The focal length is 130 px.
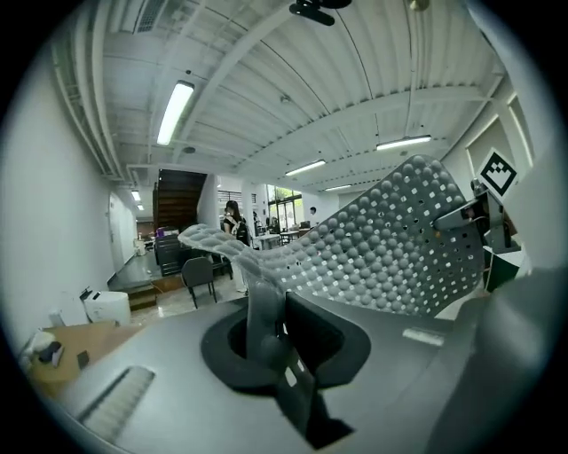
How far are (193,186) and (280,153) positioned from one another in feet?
8.121

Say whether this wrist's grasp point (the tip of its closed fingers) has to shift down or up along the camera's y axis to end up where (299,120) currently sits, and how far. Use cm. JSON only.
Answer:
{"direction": "up", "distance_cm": 178.6}

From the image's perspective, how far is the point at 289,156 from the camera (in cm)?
315.5

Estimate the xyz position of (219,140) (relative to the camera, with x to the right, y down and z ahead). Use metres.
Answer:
(-1.217, -1.602, 2.121)

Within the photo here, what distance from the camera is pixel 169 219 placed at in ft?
10.555

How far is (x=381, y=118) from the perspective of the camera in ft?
5.321

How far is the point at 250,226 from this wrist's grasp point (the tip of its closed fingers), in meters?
3.760

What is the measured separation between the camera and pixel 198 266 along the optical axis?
5.245 feet

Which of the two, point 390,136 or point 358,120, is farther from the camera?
point 390,136

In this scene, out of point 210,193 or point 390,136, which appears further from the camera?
point 210,193

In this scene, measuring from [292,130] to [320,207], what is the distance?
2995 millimetres

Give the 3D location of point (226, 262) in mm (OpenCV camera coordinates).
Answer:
(-1312, 818, 2849)

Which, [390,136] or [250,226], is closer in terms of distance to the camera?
[390,136]

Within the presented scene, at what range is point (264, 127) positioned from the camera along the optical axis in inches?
77.56

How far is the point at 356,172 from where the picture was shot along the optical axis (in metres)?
4.164

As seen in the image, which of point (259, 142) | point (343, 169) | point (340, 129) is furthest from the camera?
point (343, 169)

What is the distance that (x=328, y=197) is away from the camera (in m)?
4.587

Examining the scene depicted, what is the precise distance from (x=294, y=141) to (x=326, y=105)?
840 millimetres

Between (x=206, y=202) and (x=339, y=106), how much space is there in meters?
3.735

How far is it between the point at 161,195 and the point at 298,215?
4369 millimetres

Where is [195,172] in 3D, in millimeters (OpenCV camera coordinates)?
(-2309, -1392, 2980)

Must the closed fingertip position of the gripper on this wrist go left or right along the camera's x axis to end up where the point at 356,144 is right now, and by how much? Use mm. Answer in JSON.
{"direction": "right", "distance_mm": 1650}

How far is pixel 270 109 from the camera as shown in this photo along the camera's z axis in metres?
1.566

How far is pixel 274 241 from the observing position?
435.5 cm

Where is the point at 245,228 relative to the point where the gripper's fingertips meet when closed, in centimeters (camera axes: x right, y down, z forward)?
(-66.8, -1.4, 209.1)

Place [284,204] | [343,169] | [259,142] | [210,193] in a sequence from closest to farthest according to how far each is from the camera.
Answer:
[259,142] < [210,193] < [343,169] < [284,204]

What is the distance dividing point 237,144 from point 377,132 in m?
2.827
